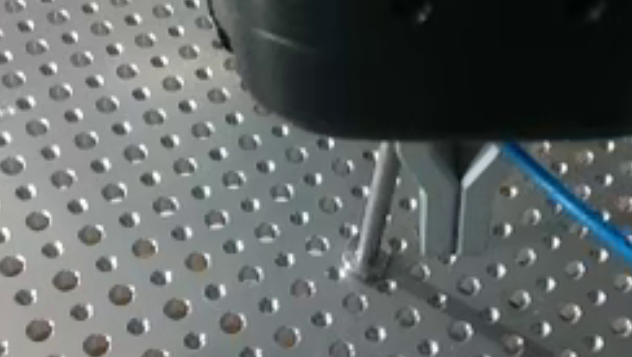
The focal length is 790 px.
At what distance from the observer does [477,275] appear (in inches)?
11.75

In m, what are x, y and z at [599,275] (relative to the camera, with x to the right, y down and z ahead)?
(0.112, 0.038, 0.302)

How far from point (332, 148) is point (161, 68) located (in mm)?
84

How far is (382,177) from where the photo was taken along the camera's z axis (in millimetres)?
252

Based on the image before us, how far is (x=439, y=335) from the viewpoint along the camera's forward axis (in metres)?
0.283

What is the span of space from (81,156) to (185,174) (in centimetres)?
4.0

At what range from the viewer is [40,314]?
0.919 feet

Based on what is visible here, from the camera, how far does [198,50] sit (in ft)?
1.181

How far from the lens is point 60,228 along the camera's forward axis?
301mm

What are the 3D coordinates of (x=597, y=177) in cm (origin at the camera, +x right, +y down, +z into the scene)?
(12.2, -0.1, 33.2)

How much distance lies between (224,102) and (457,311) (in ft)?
0.447

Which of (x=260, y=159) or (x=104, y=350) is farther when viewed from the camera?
(x=260, y=159)

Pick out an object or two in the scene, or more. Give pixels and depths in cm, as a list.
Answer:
- upright post (379,203): 26.3 cm

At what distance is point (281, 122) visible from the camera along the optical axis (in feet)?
1.106

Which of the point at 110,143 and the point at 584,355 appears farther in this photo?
the point at 110,143

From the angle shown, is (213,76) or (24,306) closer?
(24,306)

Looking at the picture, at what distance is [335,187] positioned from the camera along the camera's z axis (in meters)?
0.319

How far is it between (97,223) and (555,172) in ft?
0.618
